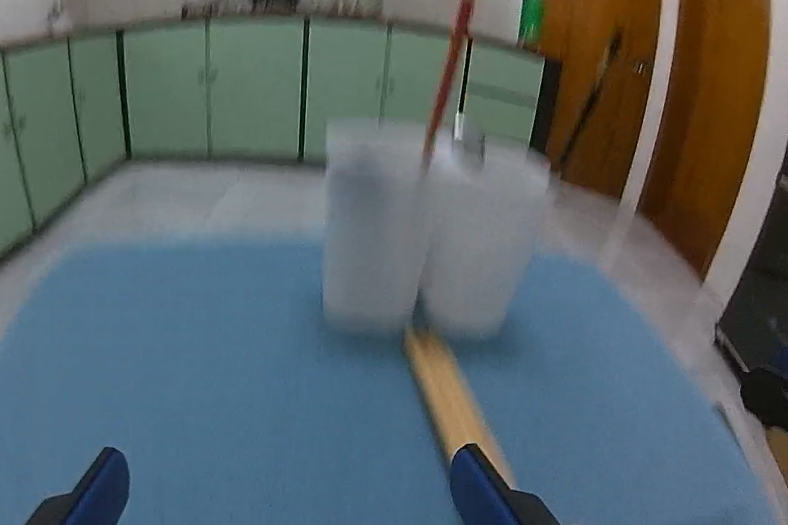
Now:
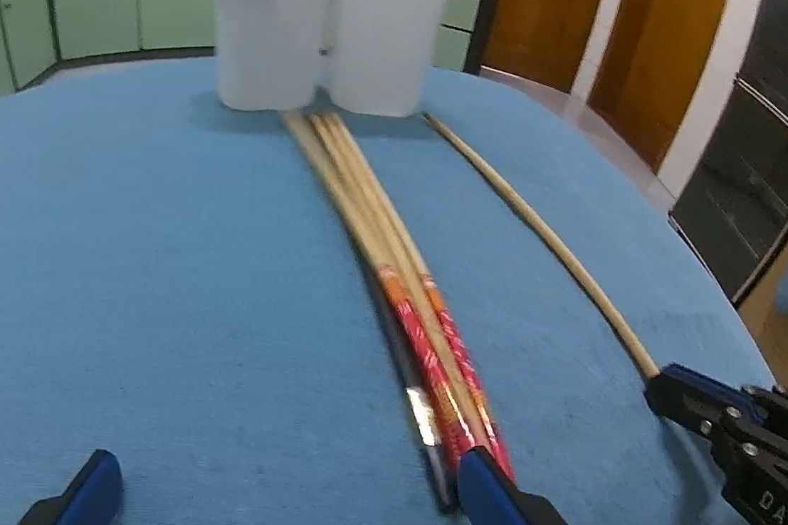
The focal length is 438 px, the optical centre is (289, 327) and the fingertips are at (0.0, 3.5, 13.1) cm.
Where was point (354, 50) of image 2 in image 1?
[454, 270]
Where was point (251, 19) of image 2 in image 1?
[362, 239]
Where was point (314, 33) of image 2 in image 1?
[420, 256]
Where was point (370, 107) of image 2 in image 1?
[464, 319]
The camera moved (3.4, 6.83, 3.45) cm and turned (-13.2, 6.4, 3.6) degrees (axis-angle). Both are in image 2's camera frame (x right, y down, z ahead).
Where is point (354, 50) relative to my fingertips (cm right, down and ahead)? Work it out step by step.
In image 1: (454, 270)
Lens distortion: too large to triangulate
Estimated depth ≈ 23.4 cm
Right of the camera ≈ 4.1 cm
Down from the camera ≈ -17.5 cm
From the fingertips = (right, down, depth) - fingertips = (4.1, -17.5, 23.4) - (0.0, 3.5, 13.1) = (4.1, -21.0, 10.3) cm
If I closed now, would that point be between the fingertips? no
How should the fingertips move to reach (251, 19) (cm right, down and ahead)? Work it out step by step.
In image 1: (362, 239)
Lens distortion: too large to triangulate
Estimated depth ≈ 20.8 cm
Right of the camera ≈ -2.2 cm
Down from the camera ≈ -18.0 cm
From the fingertips = (right, down, depth) - fingertips = (-2.2, -18.0, 20.8) - (0.0, 3.5, 13.1) = (-2.2, -21.5, 7.7) cm
If I closed now, would that point be between the fingertips? no
